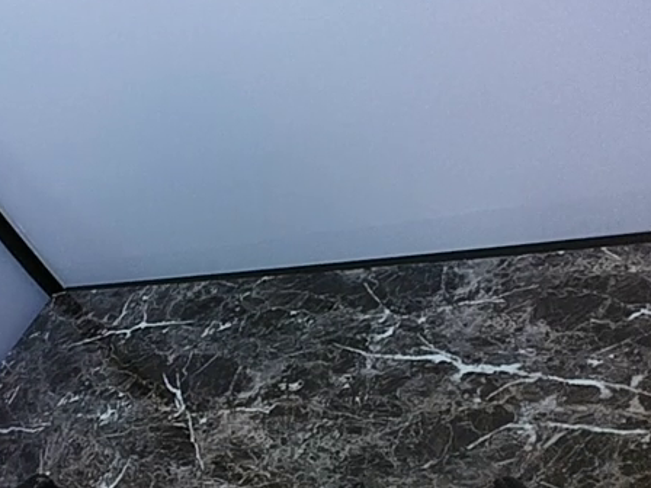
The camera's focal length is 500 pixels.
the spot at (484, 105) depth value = 45.1 centimeters
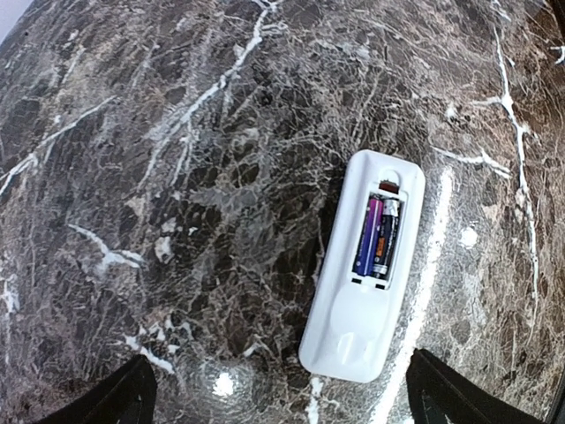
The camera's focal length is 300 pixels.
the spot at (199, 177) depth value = 19.0 centimeters
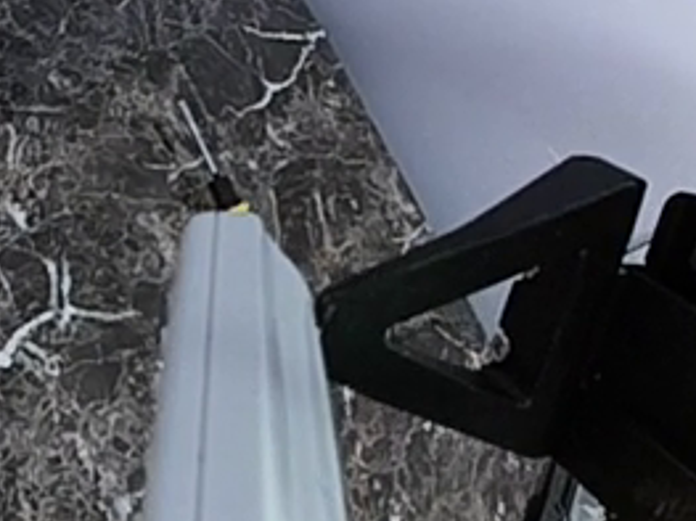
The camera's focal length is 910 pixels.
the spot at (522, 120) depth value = 75.7 centimeters
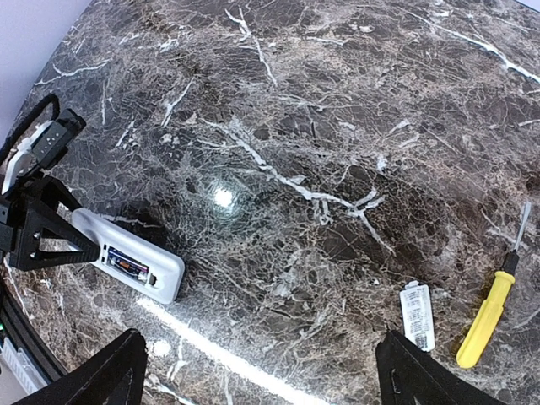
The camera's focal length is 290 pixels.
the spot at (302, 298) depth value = 22.6 centimeters
